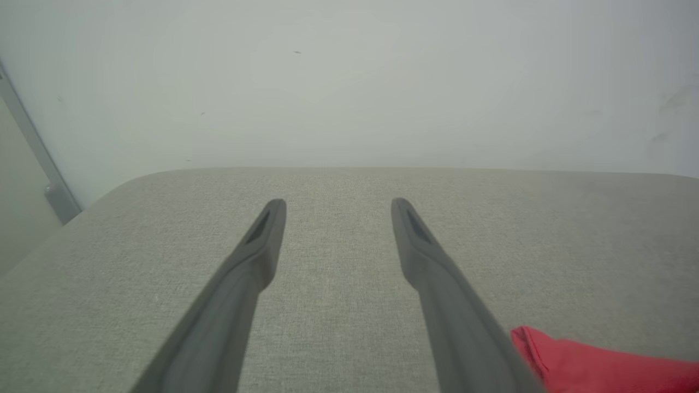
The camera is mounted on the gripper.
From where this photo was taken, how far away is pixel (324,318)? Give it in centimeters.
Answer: 21 cm
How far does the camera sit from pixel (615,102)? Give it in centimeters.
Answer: 55 cm
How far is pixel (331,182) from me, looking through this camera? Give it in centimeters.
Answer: 40 cm
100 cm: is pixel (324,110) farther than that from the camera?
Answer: no
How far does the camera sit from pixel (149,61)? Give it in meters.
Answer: 0.52 m
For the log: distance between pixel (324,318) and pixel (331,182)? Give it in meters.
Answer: 0.22 m
